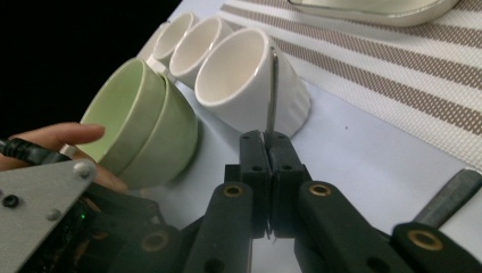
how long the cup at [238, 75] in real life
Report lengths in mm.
86 mm.

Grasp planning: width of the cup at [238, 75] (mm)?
56 mm.

